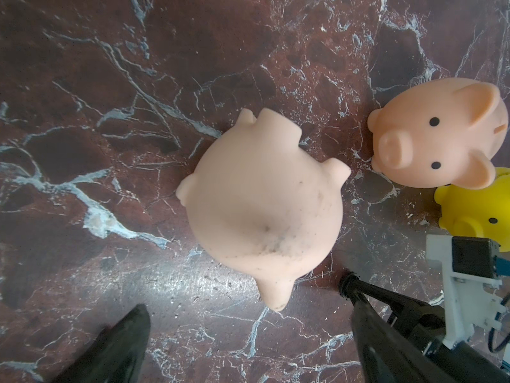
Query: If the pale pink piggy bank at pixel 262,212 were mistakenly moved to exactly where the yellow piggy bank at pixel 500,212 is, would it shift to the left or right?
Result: Right.
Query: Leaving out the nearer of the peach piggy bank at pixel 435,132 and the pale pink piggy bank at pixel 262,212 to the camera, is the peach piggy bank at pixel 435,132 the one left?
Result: Yes.
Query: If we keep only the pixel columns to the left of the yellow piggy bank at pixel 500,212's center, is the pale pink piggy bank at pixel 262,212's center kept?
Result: Yes.
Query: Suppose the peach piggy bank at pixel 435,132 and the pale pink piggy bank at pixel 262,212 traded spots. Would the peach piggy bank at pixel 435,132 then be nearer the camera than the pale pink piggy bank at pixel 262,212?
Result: Yes.
